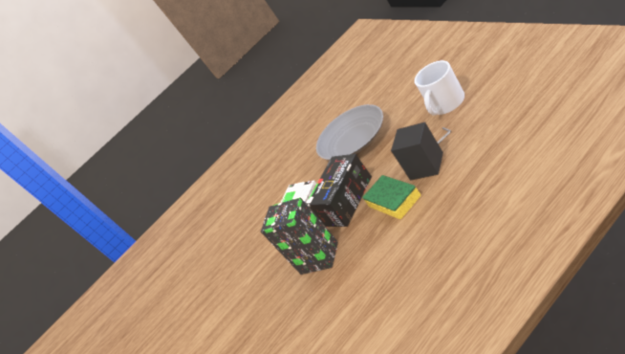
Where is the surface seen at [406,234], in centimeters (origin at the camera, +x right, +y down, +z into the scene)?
(17.2, 10.6, 108.1)

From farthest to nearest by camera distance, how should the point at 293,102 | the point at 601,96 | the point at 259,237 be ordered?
the point at 293,102
the point at 259,237
the point at 601,96

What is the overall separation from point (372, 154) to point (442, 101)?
0.192m

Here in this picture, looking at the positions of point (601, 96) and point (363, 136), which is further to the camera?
point (363, 136)

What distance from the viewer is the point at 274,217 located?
110.2cm

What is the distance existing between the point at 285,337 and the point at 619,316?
0.860 m

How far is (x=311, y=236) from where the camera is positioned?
109.7 cm

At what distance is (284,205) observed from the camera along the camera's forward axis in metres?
1.113

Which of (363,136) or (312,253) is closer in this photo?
(312,253)

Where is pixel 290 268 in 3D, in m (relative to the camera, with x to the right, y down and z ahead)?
(-0.045, 0.185, 1.203)

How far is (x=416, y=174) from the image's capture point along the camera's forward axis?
116.5cm

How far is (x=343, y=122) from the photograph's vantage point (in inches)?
57.13

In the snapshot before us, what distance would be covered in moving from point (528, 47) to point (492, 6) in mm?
1610

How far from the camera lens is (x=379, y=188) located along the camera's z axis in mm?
1170

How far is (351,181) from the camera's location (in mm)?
1209

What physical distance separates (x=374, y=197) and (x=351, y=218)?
73mm

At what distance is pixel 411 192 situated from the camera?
3.662ft

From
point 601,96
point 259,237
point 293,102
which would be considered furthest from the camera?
point 293,102

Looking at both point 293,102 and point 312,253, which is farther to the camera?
point 293,102

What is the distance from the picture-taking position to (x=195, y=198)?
1.646 m

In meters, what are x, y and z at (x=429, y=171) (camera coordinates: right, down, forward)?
(0.227, -0.010, 1.149)

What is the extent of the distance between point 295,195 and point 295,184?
4.2 centimetres

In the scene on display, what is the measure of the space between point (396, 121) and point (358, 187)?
8.65 inches
